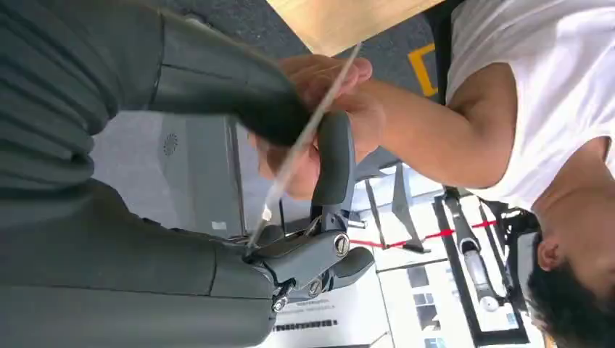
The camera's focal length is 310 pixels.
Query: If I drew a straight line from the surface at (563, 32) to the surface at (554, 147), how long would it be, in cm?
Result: 18 centimetres
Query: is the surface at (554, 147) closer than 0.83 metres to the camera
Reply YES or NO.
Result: YES
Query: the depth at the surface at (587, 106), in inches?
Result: 20 inches
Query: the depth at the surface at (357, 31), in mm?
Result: 481 millimetres
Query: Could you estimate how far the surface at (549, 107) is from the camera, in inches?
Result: 20 inches
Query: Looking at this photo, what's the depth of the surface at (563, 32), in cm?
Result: 50 centimetres
